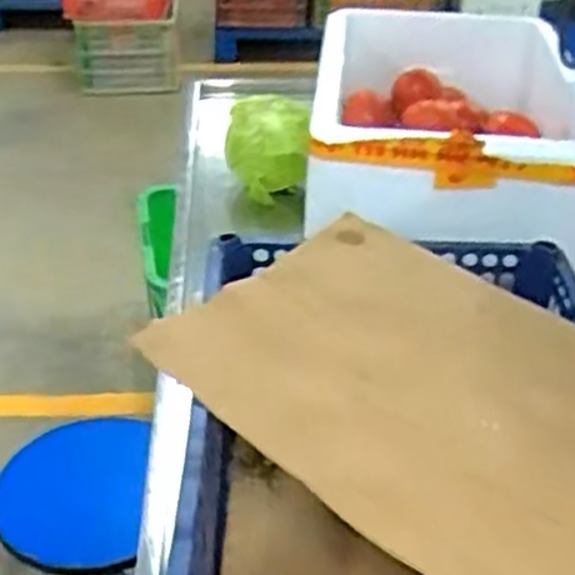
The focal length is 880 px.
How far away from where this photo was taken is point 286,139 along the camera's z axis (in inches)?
46.07

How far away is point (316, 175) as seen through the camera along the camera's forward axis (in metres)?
0.857

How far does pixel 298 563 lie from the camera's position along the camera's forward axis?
0.684 m

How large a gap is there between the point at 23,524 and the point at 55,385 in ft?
3.216

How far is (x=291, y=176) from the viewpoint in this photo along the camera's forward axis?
46.66 inches

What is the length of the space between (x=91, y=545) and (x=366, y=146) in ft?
2.178

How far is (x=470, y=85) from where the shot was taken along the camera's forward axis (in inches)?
51.63

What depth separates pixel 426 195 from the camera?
854 mm

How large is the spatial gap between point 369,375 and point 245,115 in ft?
1.984

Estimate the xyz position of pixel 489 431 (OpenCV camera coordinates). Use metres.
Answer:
(0.135, 0.097, 0.594)

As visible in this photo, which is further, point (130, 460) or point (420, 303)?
point (130, 460)

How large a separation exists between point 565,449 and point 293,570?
231 mm

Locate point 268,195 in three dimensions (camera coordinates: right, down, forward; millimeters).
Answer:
(-27, -128, 1212)

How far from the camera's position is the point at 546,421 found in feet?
1.962

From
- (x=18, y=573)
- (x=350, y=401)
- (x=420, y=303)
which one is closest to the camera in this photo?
(x=350, y=401)

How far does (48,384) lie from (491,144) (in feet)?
5.529

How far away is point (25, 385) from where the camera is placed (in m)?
2.243

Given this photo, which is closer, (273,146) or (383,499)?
(383,499)

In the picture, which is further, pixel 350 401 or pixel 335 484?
pixel 350 401

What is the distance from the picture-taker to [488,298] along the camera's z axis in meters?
0.710

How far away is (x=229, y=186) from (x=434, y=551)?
2.559 feet

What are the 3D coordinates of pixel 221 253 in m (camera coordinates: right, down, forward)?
(-0.060, -0.031, 0.794)

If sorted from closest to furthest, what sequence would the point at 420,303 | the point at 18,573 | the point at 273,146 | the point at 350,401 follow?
the point at 350,401
the point at 420,303
the point at 273,146
the point at 18,573
